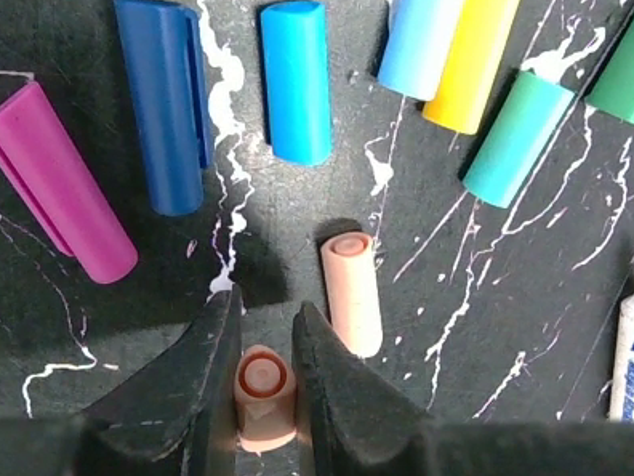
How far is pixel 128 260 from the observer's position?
12.7 centimetres

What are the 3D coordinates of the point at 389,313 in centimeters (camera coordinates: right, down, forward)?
(1.9, 2.0, 17.1)

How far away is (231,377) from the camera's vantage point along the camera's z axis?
0.367 ft

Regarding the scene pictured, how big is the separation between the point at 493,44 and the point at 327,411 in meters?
0.09

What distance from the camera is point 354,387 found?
91mm

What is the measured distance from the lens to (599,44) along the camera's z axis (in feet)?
0.49

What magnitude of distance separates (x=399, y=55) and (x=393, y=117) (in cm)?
1.7

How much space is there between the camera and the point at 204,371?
0.314ft

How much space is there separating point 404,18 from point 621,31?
2.38 inches

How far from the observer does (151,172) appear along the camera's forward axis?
4.71 inches

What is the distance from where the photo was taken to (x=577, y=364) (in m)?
0.21

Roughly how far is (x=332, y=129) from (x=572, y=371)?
0.416 ft

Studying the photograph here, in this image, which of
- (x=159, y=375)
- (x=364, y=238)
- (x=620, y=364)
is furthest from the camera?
(x=620, y=364)

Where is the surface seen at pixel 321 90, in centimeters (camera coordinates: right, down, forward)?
(0.1, -2.9, 12.3)

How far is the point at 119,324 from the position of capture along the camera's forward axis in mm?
144

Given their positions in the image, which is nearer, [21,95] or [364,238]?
[21,95]

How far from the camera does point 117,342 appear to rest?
0.15 meters

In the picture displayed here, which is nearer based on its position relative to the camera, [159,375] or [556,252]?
[159,375]

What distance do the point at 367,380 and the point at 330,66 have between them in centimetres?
6.7

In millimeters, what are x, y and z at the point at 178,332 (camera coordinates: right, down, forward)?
(-34, 23, 151)

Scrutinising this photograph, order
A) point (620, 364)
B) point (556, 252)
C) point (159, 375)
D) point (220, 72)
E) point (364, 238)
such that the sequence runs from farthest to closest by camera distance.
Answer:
point (620, 364) → point (556, 252) → point (364, 238) → point (220, 72) → point (159, 375)

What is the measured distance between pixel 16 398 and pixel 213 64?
0.09 meters

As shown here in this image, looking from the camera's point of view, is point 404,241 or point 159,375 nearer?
point 159,375
